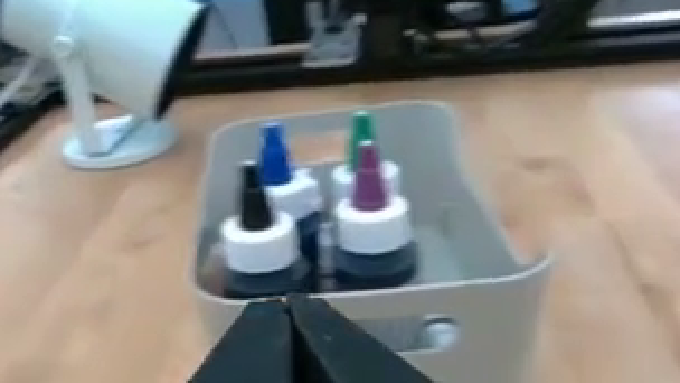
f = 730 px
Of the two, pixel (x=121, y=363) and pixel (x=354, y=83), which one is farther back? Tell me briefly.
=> Pixel (x=354, y=83) is the more distant one.
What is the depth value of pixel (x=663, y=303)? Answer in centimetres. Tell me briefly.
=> I'd estimate 40.0 cm.
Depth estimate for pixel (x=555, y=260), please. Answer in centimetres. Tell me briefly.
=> About 44.3 cm.
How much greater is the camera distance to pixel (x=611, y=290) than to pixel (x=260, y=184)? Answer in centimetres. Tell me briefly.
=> by 12.9 cm
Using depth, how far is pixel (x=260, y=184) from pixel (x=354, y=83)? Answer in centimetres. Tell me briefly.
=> Best guess: 50.4 cm.
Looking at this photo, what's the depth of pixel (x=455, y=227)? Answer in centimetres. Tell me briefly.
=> Approximately 43.1 cm.
